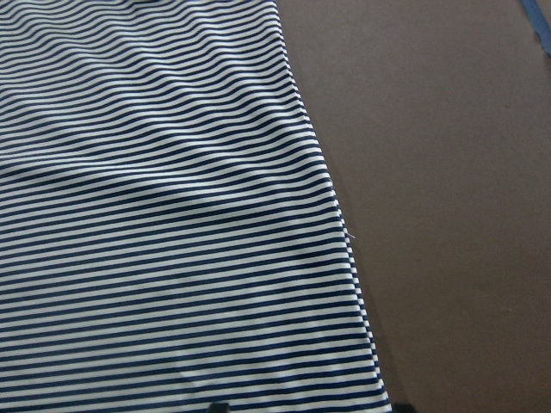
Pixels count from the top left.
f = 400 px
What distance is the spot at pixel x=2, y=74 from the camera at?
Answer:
12.6 inches.
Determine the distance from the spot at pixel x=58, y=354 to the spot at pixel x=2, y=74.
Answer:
9.0 inches.
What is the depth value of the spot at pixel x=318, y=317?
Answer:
9.4 inches.
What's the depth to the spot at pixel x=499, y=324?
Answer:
9.0 inches.
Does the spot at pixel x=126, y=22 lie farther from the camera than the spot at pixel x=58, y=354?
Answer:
Yes.
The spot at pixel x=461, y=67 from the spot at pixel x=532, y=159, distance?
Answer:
3.0 inches.
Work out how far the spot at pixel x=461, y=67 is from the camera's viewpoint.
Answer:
10.7 inches.
